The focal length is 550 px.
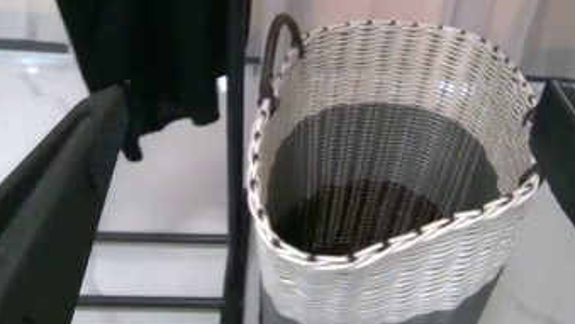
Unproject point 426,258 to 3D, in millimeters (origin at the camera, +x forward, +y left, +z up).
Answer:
(509, -126, -87)

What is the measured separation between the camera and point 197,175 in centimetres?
116.6

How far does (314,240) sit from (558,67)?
1.01 meters

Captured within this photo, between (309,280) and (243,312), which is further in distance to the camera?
(243,312)

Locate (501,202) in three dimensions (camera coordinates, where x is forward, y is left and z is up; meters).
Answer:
(0.516, -0.199, -0.037)

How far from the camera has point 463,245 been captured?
522mm

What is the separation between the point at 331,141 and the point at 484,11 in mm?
783

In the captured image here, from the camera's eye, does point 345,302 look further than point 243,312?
No

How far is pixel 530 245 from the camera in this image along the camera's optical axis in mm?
1061

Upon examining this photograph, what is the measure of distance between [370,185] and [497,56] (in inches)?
12.09

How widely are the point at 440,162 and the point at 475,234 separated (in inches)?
15.88

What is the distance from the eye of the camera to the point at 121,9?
0.59 m

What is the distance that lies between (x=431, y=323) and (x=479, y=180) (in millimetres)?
293

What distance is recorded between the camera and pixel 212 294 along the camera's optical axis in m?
0.95

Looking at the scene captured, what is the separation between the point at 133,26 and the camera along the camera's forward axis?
615 mm

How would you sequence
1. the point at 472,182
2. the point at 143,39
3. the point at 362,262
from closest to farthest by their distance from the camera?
the point at 362,262 → the point at 143,39 → the point at 472,182

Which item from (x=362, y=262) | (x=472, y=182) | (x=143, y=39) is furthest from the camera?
(x=472, y=182)

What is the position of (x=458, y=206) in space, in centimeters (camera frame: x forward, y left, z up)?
(88.7, -27.3, -6.9)

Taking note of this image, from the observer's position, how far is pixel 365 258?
47.7cm

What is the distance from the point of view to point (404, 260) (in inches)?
19.54

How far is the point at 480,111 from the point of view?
0.82 meters

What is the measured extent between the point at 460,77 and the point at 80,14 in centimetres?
55.8

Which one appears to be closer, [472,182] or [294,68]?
[294,68]
